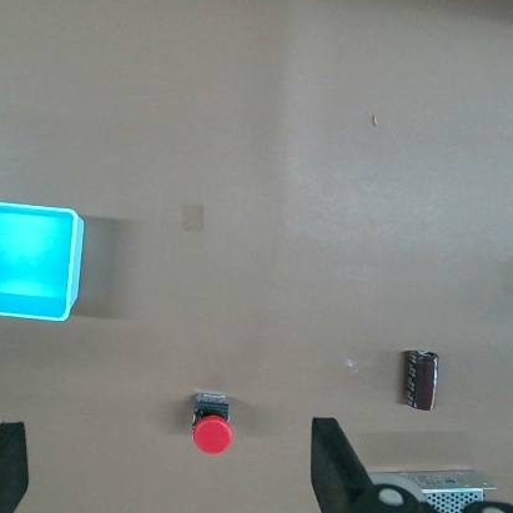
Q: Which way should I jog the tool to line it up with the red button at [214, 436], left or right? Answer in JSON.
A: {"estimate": "right"}
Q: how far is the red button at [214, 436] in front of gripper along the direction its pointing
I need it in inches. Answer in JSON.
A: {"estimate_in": 11.9}
